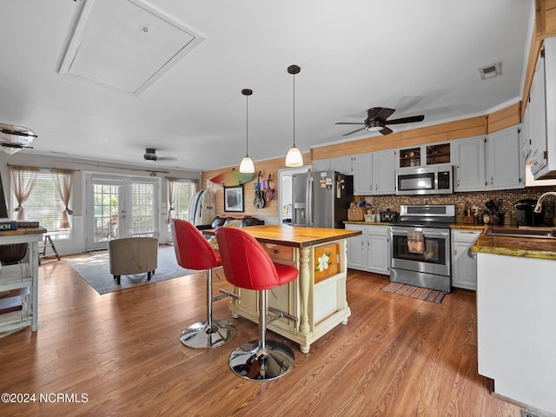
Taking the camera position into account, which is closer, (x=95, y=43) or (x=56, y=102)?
(x=95, y=43)

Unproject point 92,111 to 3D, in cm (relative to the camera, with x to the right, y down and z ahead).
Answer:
(-247, -129, 339)

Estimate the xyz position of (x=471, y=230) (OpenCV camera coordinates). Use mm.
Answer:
(2520, 289, 3314)

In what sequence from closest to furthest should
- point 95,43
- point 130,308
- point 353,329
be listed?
point 95,43
point 353,329
point 130,308

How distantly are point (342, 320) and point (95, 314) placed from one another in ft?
8.74

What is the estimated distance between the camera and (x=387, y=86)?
276 centimetres

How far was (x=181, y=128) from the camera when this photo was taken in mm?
4184

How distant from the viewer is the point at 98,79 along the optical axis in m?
2.49

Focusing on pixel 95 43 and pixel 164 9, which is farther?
pixel 95 43

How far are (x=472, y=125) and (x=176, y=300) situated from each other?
4672 mm

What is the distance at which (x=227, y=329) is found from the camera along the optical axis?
242 cm

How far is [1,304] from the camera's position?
3.03 m

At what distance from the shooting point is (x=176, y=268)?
4.72 metres

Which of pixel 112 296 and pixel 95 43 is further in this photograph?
pixel 112 296

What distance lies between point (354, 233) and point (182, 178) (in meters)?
7.20

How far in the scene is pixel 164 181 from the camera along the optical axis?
26.2ft

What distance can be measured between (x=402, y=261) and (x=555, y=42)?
2.89 meters

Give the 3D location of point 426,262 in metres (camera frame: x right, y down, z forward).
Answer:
(2.11, 0.77, 3.60)

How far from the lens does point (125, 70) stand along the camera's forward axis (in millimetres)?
2328

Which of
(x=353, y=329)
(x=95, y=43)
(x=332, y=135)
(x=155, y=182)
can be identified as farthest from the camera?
(x=155, y=182)

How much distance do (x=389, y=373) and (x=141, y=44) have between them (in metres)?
3.06

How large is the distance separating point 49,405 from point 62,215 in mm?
6059

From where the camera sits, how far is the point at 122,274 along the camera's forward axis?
3.86 metres
